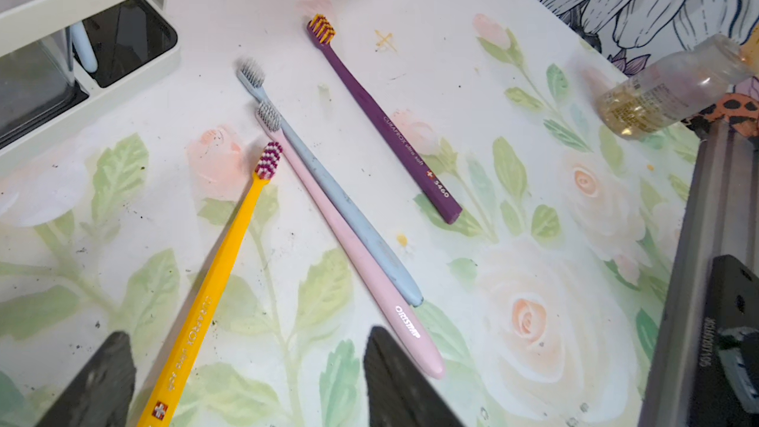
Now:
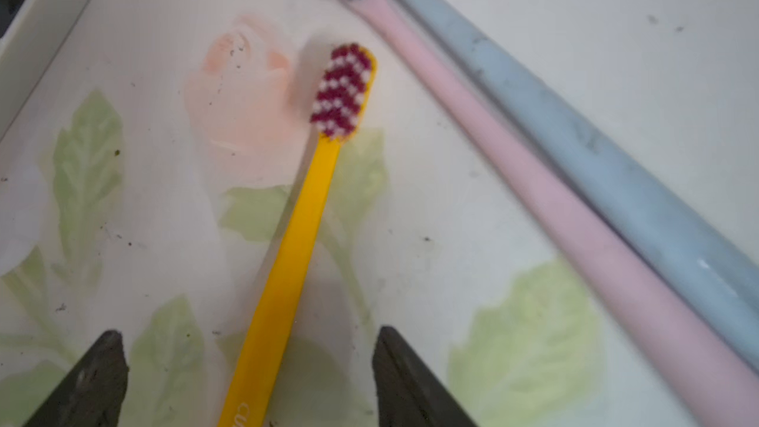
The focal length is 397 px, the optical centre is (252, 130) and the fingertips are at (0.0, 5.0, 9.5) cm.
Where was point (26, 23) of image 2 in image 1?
[118, 88]
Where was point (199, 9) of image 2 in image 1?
[200, 115]
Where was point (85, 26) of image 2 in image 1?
[134, 103]
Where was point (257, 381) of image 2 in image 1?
[213, 295]
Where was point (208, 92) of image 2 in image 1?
[200, 151]
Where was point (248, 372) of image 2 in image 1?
[208, 291]
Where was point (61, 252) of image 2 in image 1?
[90, 216]
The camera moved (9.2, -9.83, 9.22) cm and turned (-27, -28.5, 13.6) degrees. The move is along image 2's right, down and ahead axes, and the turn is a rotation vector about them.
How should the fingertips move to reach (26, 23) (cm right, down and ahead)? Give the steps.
Same point in image 1: (118, 88)
Lens distortion: small
With the camera's turn undone = (118, 88) rotated by (27, 28.5, -13.6) degrees = (286, -108)
Parallax in x = 286 - 26 = 260 px
Pixels from centre = 286 - 252 = 34 px
Depth = (focal length * move right - pixels from centre * move ahead) / parallax = (397 * 9.2 - 34 * 9.22) / 260 = (3652.4 - 313.48) / 260 = 3338.92 / 260 = 12.8 cm
Right of the camera ~ -7.3 cm
Down from the camera ~ -3.2 cm
Offset = (right, down, depth) - fingertips = (-7.3, -3.2, 12.8) - (0.0, 5.0, 9.5) = (-7.3, -8.2, 3.3) cm
Would closing now pinch that exact spot? no
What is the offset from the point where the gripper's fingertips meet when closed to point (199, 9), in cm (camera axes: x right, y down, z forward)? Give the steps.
Same point in image 1: (200, 115)
Lens distortion: small
With the camera's turn undone = (200, 115) rotated by (27, 28.5, -13.6) degrees = (385, -113)
Parallax in x = 385 - 199 = 186 px
Pixels from centre = 385 - 252 = 133 px
Depth = (focal length * move right - pixels from centre * move ahead) / parallax = (397 * 9.2 - 133 * 9.22) / 186 = (3652.4 - 1226.26) / 186 = 2426.14 / 186 = 13.0 cm
Right of the camera ~ -1.7 cm
Down from the camera ~ -3.7 cm
Offset = (right, down, depth) - fingertips = (-1.7, -3.7, 13.0) - (0.0, 5.0, 9.5) = (-1.7, -8.7, 3.5) cm
Would closing now pinch that exact spot? no
